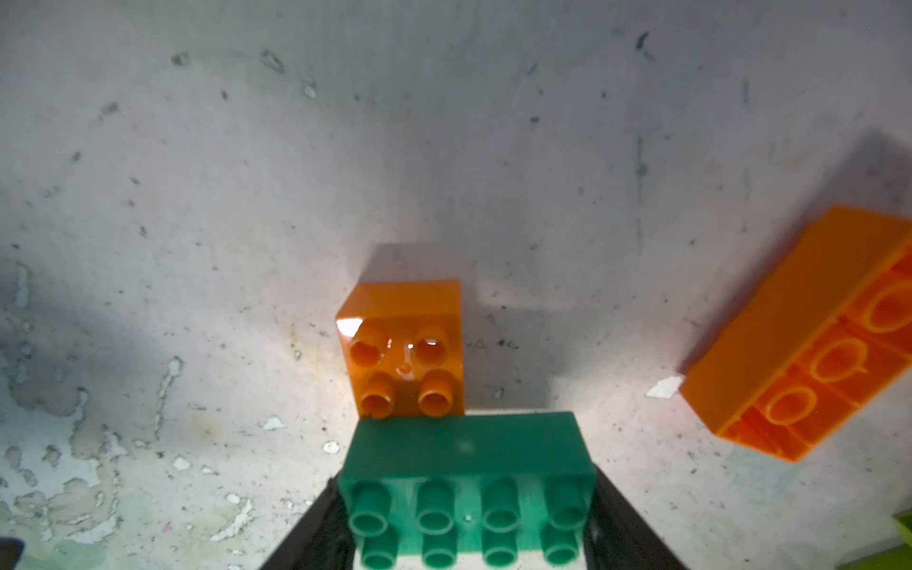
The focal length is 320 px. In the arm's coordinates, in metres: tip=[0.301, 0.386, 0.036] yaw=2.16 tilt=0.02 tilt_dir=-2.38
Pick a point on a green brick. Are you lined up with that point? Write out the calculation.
Green brick: at (469, 458)
Where the gripper would land: (462, 477)
Offset right in the picture ≈ 0.002 m
Offset up in the picture ≈ 0.021 m
Picture right, in the arm's axes = (cos(yaw), sin(yaw)) = (cos(2.16), sin(2.16)) = (-0.556, 0.831)
Picture up, in the arm's axes = (-sin(yaw), cos(yaw)) = (-0.831, -0.556)
Move = offset right × picture right + offset up × picture up = 0.002 × (-0.556, 0.831) + 0.021 × (-0.831, -0.556) = (-0.019, -0.010) m
Target = tip + move = (0.301, 0.386) + (-0.019, -0.010) = (0.282, 0.376) m
Length of the move = √((-0.019)² + (-0.010)²) = 0.021 m
Lined up (within 0.02 m)? 0.021 ≥ 0.02, so no
